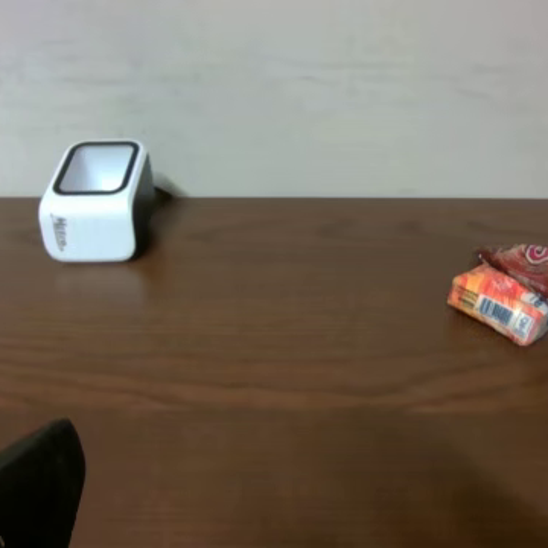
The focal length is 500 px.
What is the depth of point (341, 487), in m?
0.275
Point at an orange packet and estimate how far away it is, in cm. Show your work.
Pixel: (501, 302)
Endpoints: (454, 277), (547, 329)
Apparent size = √((547 - 454)² + (329 - 277)²) = 107 px
Actual size ≈ 7.9 cm
Distance from the camera = focal length · actual size / apparent size = 500 · 7.9 / 107 = 36.9 cm
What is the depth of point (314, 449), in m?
0.297
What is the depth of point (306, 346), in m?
0.378
